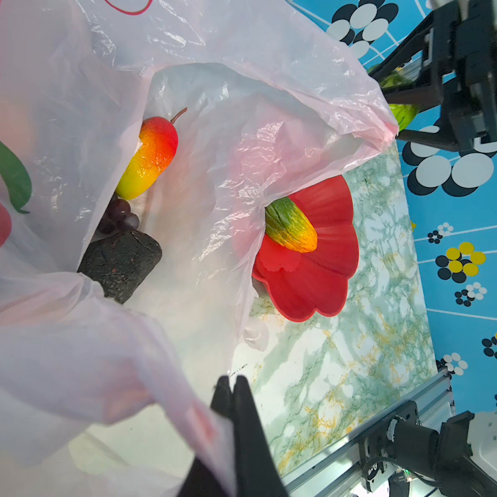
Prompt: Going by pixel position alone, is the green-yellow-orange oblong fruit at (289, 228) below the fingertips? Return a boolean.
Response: false

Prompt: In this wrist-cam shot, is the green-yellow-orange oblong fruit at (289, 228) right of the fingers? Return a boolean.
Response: true

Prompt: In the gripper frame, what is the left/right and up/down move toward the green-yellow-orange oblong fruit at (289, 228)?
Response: right 7.9cm, down 7.0cm

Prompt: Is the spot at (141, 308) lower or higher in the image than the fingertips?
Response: higher

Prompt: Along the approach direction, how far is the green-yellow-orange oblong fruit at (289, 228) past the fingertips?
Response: 25.8cm

